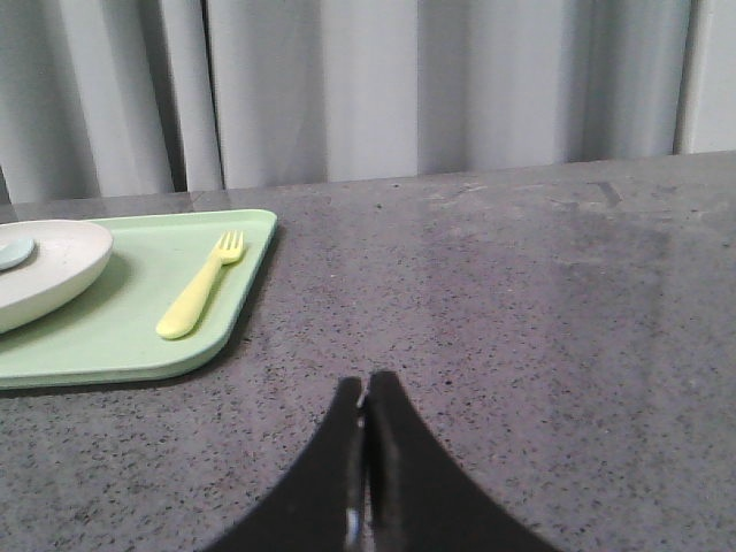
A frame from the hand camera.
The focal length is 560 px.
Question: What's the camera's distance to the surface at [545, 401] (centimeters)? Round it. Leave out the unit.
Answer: 26

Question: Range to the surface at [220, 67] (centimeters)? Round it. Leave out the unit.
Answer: 62

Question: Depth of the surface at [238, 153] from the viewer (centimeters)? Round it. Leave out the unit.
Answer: 66

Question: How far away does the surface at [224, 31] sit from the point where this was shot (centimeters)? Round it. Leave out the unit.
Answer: 60

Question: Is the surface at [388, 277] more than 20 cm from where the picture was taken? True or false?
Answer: True

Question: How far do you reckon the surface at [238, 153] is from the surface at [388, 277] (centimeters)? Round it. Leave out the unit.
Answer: 34

